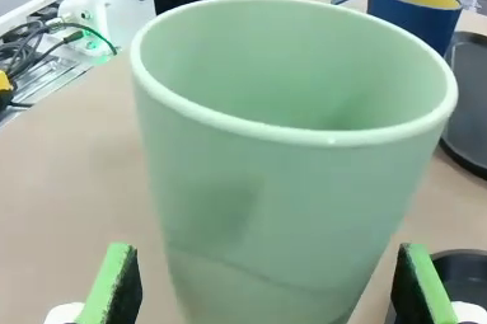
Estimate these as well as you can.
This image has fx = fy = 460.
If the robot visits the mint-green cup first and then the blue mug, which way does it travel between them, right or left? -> right
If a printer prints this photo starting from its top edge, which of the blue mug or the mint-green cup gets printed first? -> the blue mug
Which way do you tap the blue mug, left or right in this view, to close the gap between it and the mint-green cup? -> left
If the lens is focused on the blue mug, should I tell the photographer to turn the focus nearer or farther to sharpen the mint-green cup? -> nearer
